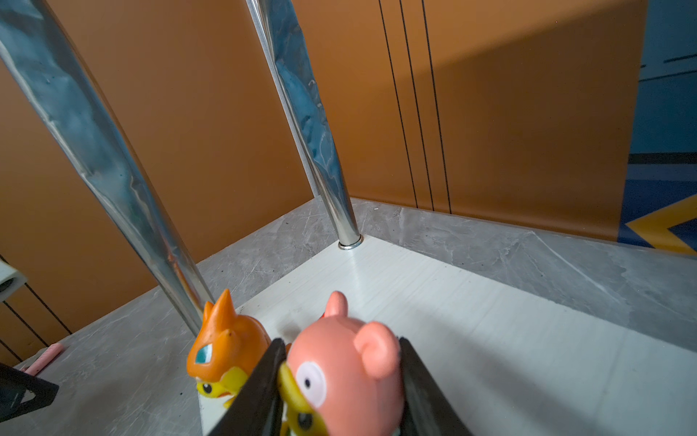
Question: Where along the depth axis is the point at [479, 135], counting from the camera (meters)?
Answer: ~0.352 m.

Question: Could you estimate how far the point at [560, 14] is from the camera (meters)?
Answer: ~0.243 m.

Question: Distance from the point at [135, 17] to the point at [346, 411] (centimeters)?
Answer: ~69.9 cm.

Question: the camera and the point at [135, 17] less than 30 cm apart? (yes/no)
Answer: No.

